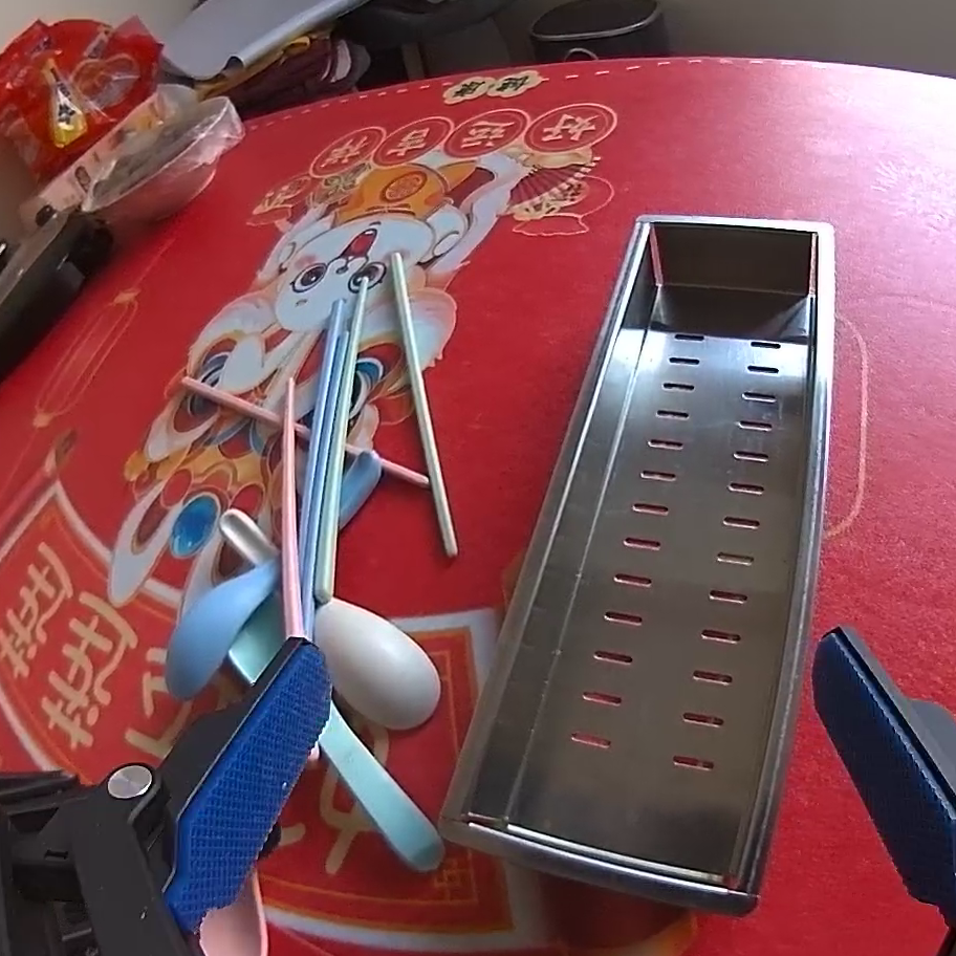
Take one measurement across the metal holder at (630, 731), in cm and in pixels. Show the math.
Real span ≈ 9.4 cm
Edges: (539, 520), (814, 578)
Apparent span = √((814 - 539)² + (578 - 520)²) = 281 px
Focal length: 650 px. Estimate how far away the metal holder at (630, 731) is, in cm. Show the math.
Depth = focal length · real span / apparent span = 650 · 9.4 / 281 = 21.7 cm
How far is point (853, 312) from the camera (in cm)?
29.4
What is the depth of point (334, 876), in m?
0.20
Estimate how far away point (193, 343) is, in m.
0.41
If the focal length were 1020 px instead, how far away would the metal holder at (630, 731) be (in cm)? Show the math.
Depth = focal length · real span / apparent span = 1020 · 9.4 / 281 = 34.1 cm
